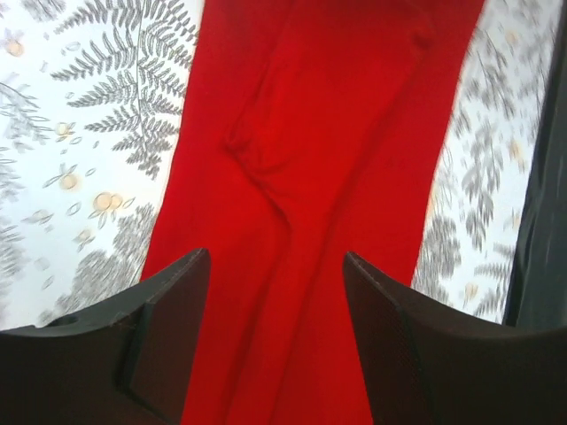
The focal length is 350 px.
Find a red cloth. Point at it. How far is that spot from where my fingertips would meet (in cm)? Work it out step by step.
Where the fingertips would meet: pixel (273, 257), depth ≈ 14.9 cm
Red cloth: pixel (317, 111), depth ≈ 24.2 cm
Forward = object depth - fingertip depth = 24.2 - 14.9 = 9.3 cm
Right of the fingertips ≈ 3.0 cm
Down from the fingertips ≈ -9.1 cm
Straight-line distance = √(forward² + right² + down²) = √(9.3² + 3.0² + (-9.1)²) = 13.4 cm
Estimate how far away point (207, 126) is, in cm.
23.2
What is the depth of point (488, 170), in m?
0.290
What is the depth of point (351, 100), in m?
0.248
